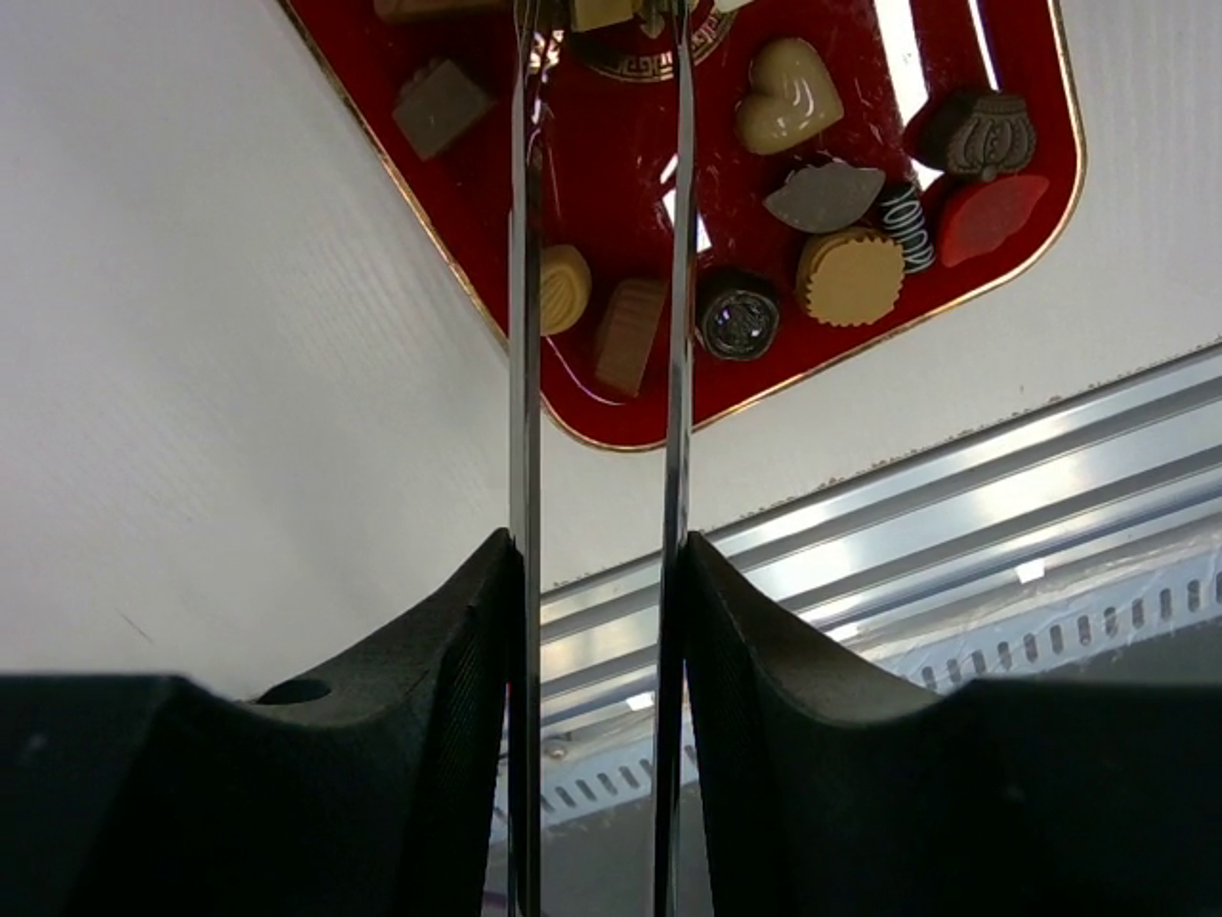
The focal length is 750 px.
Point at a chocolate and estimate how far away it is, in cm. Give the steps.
Location: (978, 138)
Endpoints: (925, 129), (1035, 139)
Span in the image = √((1035 - 925)² + (139 - 129)²) = 110 px
Physical span ≈ 2.9 cm
Distance = focal length × physical span / span in the image = 750 × 2.9 / 110 = 19.8 cm
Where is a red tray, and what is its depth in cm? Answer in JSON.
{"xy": [898, 56], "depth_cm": 20.3}
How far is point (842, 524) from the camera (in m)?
0.285
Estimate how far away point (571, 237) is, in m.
0.225
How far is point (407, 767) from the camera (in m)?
0.062
